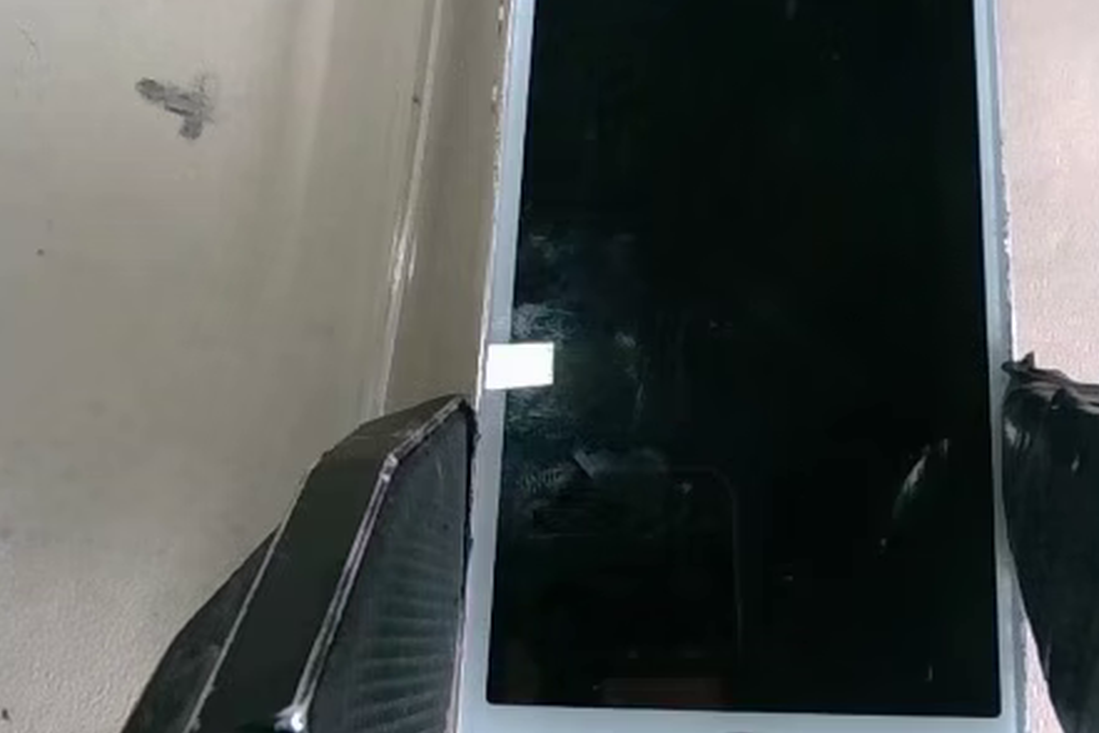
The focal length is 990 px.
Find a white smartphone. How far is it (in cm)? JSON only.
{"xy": [738, 674], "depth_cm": 9.2}
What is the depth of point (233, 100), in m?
0.117
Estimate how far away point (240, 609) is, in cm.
6.4
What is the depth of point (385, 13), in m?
0.121
